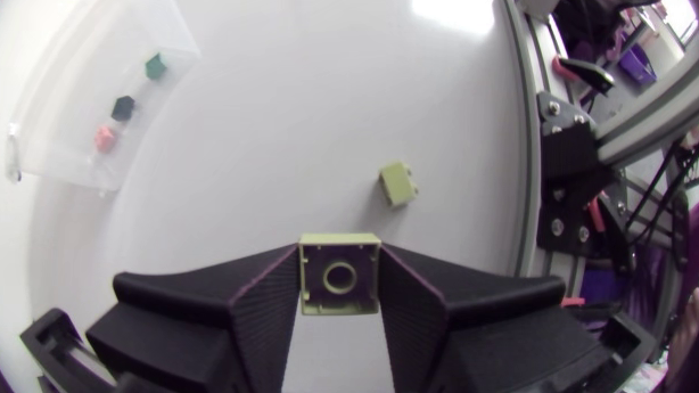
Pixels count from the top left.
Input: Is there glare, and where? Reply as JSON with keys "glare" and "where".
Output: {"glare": true, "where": "top, right of center"}
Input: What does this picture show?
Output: A black gripper holds a pale green toy brick above a white table, with a similar brick on the table and a clear bin holding small colored pieces at the upper left.
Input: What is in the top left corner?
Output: A translucent plastic bin
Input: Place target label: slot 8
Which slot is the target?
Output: Slot 8
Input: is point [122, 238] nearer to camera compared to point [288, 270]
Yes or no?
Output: no
